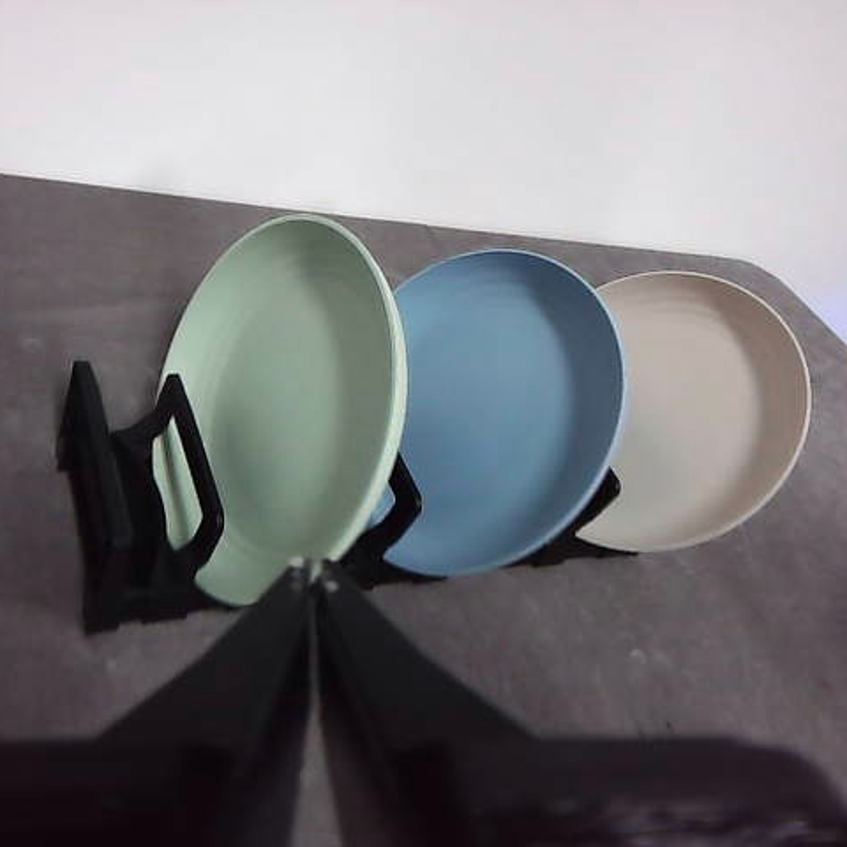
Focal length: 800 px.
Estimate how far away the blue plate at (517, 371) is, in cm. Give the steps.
Actual size ≈ 18.7 cm
Edges: (504, 564), (512, 251)
Apparent size = √((512 − 504)² + (564 − 251)²) = 313 px
Depth = focal length × actual size ÷ apparent size = 800 × 18.7 ÷ 313 = 47.8 cm
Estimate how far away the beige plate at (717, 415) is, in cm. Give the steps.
Actual size ≈ 18.1 cm
Edges: (688, 544), (710, 278)
Apparent size = √((710 − 688)² + (544 − 278)²) = 267 px
Depth = focal length × actual size ÷ apparent size = 800 × 18.1 ÷ 267 = 54.2 cm
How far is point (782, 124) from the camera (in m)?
0.890
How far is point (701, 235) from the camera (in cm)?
99.1
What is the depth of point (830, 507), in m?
0.713
